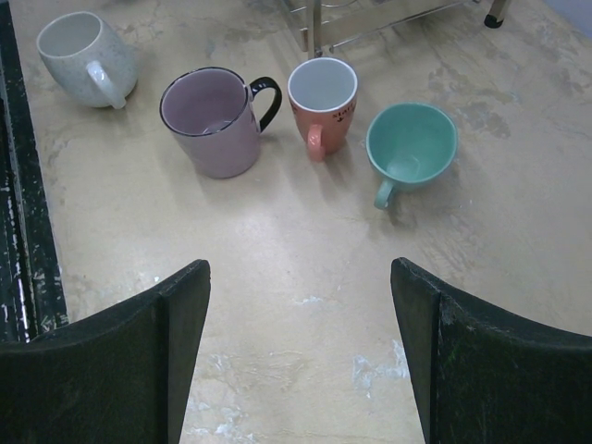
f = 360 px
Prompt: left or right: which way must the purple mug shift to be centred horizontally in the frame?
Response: right

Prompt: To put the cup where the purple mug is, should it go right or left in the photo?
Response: left

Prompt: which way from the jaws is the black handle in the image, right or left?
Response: left

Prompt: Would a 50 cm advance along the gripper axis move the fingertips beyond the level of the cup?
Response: yes

